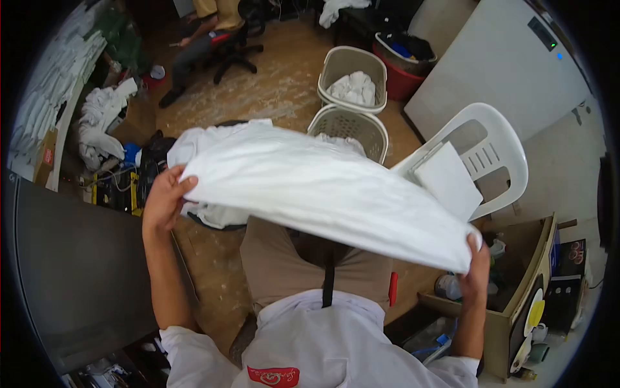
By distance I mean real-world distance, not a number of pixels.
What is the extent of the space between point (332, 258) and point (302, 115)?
86.2cm

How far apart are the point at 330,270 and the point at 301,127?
89.3 cm

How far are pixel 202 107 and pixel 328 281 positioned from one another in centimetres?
135.0

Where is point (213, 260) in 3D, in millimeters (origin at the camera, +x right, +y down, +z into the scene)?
(-537, 329, 978)

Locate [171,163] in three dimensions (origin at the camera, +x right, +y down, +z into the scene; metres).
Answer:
(-0.515, -0.143, 0.598)

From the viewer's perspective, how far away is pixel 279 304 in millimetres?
454

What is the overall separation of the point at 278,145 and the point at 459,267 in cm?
41.3

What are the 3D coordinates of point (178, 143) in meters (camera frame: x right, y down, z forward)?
(-0.504, -0.223, 0.614)

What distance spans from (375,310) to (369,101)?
922mm

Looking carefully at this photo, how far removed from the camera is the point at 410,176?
60.4 centimetres

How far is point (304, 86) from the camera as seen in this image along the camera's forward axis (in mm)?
1223

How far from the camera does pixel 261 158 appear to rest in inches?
13.17

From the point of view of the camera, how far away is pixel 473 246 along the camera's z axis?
0.260m

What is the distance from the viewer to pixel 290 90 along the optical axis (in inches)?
47.66

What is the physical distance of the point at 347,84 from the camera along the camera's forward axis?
920 millimetres

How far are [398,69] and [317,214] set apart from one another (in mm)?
1196

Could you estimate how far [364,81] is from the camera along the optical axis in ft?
3.021

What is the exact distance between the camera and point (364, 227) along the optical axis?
269mm
